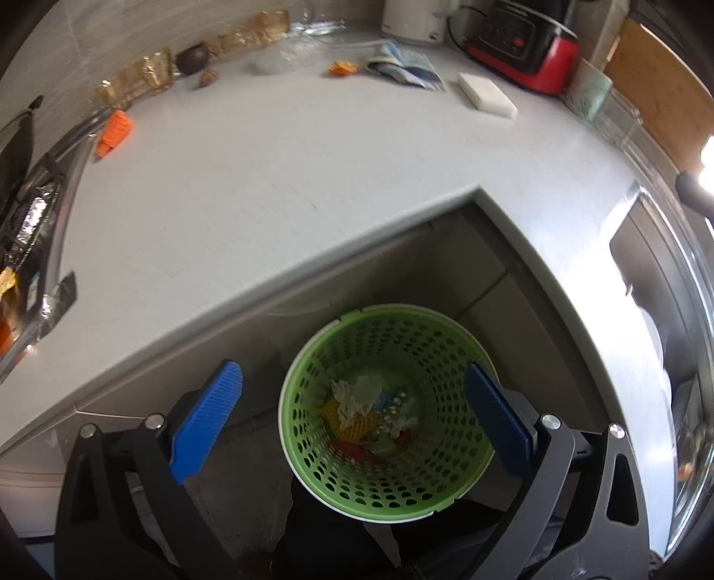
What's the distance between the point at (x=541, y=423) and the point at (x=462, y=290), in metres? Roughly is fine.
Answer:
approximately 0.28 metres
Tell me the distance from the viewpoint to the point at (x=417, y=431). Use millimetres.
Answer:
approximately 483 millimetres
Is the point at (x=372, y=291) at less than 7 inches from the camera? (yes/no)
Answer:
no
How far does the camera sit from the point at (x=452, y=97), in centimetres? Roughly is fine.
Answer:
approximately 29 centimetres
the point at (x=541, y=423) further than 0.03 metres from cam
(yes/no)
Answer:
yes
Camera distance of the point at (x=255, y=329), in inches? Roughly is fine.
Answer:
approximately 10 inches
